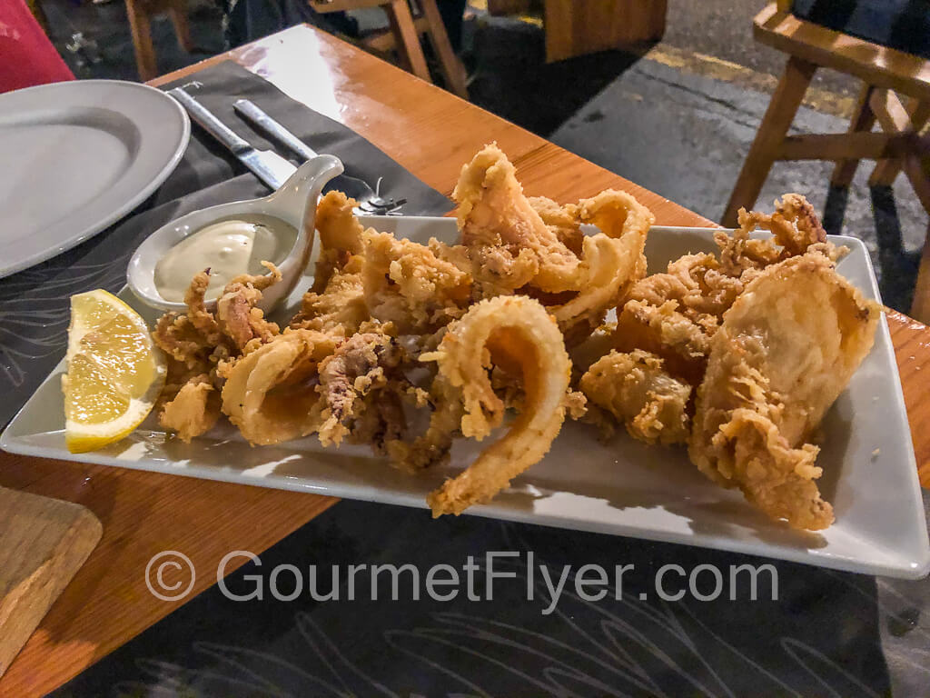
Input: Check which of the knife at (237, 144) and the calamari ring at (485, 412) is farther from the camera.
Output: the knife
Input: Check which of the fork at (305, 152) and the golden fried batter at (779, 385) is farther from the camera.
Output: the fork
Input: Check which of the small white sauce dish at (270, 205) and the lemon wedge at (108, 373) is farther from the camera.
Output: the small white sauce dish
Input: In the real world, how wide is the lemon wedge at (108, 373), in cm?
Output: about 3.6 cm
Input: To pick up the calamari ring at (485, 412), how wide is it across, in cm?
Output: about 4.8 cm
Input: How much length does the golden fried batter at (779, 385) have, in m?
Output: about 0.083 m
